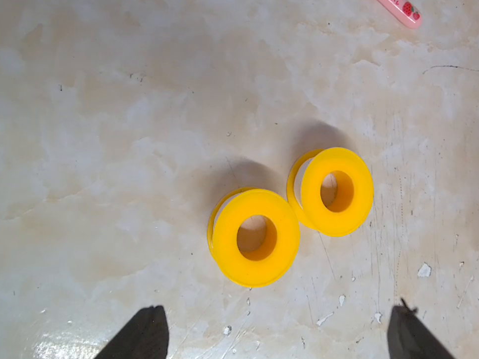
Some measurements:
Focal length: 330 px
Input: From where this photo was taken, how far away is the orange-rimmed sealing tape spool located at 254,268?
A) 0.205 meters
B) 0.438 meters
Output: A)
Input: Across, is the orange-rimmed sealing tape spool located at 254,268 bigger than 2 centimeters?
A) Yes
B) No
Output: A)
